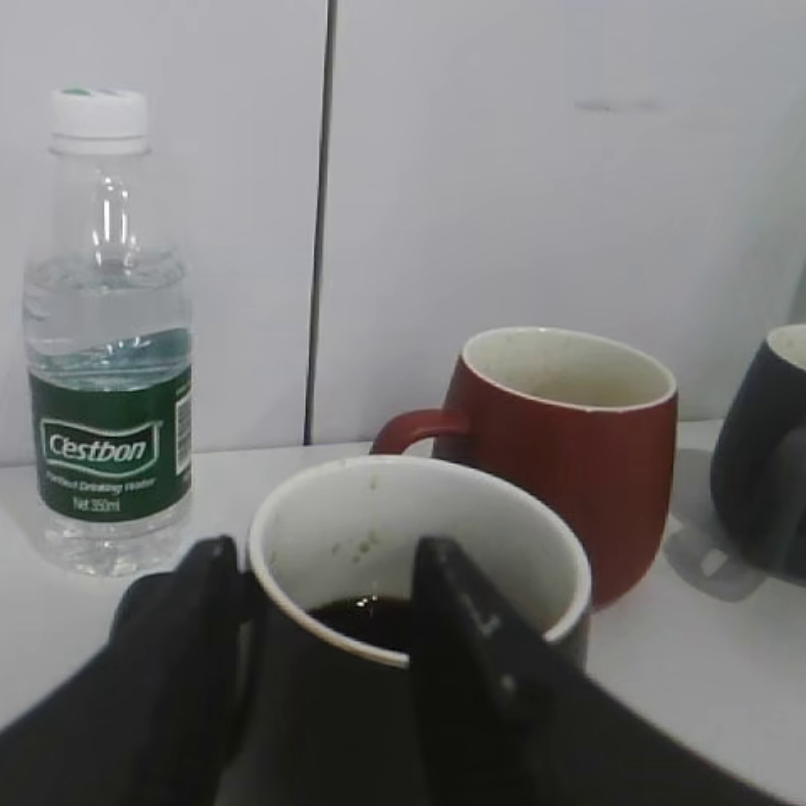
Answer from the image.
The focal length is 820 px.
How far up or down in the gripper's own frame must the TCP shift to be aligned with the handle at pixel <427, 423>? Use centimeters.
5.1 cm down
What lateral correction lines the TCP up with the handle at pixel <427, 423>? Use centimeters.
4.1 cm to the right
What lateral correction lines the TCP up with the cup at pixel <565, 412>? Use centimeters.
8.3 cm to the right
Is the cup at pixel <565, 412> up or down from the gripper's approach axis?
down
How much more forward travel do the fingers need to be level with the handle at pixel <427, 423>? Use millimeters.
172 mm
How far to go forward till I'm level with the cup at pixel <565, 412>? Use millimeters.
153 mm
